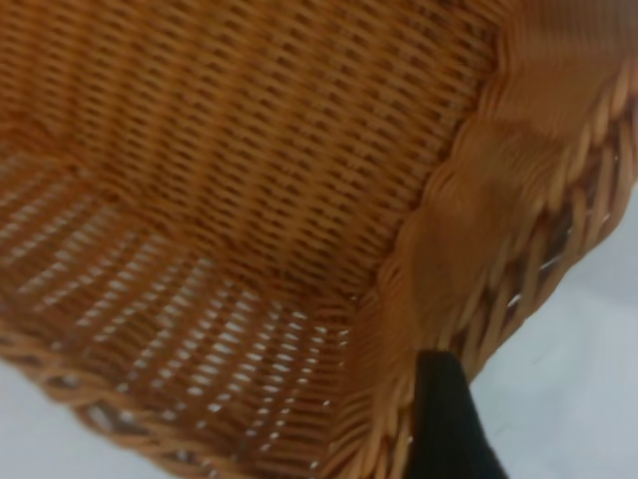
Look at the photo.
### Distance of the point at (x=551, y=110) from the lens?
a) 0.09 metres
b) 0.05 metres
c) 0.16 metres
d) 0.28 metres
c)

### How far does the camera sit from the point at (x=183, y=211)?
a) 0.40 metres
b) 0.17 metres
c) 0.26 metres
c)

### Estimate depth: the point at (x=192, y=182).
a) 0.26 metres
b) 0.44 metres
a)

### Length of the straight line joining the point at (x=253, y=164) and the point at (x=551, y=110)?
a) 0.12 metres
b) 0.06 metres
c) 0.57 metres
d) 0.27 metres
a)

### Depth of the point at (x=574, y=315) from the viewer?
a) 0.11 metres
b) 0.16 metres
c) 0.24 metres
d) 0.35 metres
c)

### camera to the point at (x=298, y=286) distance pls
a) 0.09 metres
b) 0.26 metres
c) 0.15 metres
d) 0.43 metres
b)

